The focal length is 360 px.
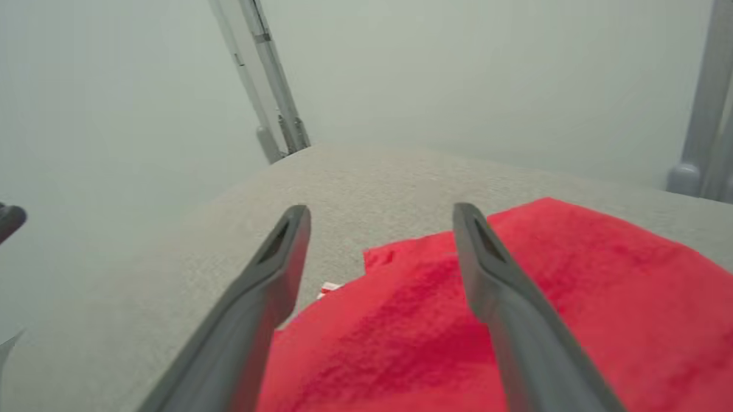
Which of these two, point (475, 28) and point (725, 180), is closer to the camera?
point (725, 180)

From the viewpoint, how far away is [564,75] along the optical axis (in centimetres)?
56.6

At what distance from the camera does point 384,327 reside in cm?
19.1

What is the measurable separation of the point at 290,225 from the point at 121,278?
1.250ft

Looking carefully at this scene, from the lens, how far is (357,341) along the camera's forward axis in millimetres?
189

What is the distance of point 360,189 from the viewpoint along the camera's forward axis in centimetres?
42.2

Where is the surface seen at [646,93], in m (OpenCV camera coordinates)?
(0.404, -0.161, 0.506)

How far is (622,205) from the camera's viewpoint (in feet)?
1.04

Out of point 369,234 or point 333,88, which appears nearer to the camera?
point 369,234

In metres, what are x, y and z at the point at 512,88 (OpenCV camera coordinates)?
(0.260, -0.210, 0.636)

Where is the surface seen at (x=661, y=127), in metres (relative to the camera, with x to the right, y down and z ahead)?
(0.431, -0.115, 0.515)

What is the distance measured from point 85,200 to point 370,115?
0.71 m

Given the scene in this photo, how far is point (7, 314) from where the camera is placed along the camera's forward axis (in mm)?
797

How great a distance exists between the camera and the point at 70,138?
79.2cm

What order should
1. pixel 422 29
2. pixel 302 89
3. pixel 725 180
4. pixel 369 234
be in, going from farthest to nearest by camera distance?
1. pixel 302 89
2. pixel 422 29
3. pixel 725 180
4. pixel 369 234

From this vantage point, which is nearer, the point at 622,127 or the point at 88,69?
the point at 622,127

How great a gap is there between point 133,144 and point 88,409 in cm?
77.6

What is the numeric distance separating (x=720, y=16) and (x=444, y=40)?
1.299 ft

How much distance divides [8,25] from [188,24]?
355 millimetres

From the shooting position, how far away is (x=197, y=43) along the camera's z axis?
3.007 feet

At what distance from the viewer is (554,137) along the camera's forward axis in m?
0.63

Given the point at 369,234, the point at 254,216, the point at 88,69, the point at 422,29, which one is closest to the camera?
the point at 369,234

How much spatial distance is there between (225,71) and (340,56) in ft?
1.14
